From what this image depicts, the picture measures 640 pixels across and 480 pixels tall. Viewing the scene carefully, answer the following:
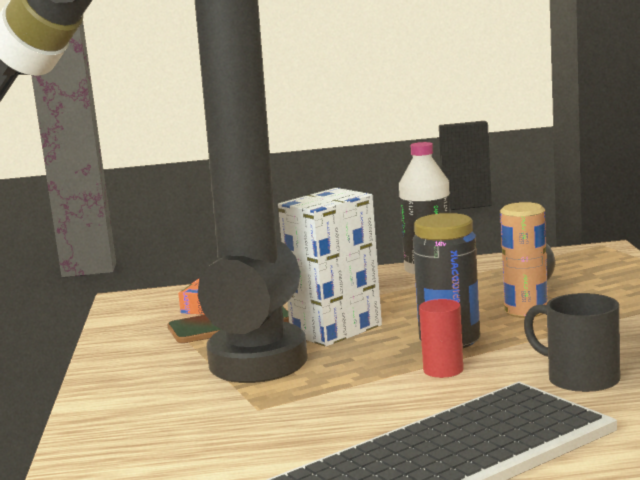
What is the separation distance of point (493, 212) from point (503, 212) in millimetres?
3090

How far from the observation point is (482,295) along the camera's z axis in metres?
1.48

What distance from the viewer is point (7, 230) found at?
15.738 ft

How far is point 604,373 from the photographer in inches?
45.47

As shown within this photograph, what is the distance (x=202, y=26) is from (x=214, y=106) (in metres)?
0.08

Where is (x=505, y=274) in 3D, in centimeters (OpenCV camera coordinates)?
(22.6, 4.2, 137.8)

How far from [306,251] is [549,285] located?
0.36 meters

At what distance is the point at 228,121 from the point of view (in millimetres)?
1194

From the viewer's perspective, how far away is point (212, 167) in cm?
122.4

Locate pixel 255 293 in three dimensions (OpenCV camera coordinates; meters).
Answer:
(-0.070, 0.058, 1.225)

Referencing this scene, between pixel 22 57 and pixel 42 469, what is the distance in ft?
1.46

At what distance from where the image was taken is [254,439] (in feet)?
3.66

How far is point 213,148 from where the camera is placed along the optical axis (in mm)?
1214

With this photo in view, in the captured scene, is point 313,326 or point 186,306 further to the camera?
point 186,306

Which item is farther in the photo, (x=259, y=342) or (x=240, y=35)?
(x=259, y=342)

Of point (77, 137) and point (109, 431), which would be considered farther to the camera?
point (77, 137)

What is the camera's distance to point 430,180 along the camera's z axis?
155.3cm
